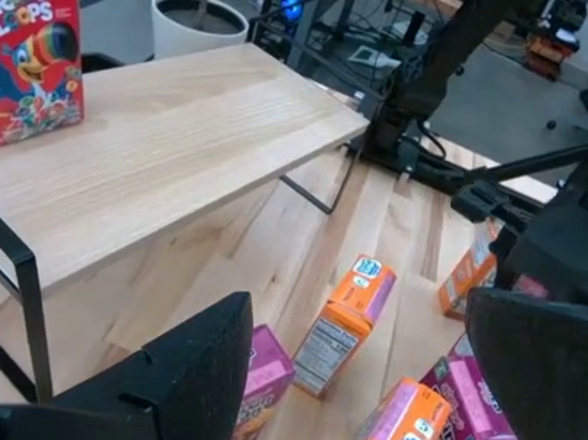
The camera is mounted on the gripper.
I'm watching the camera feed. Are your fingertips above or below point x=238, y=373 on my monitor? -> In the picture, the fingertips are above point x=238, y=373.
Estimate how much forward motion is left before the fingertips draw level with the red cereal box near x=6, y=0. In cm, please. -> 21.7 centimetres forward.
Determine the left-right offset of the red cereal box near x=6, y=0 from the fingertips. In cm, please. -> It comes to 19.8 centimetres left.
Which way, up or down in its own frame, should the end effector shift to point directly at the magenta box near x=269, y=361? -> It's down in the gripper's frame.
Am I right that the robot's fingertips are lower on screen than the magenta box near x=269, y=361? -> No.
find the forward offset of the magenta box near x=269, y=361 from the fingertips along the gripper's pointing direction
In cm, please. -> Around 17.4 centimetres forward.
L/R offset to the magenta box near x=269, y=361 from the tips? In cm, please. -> Roughly 4.1 centimetres left.
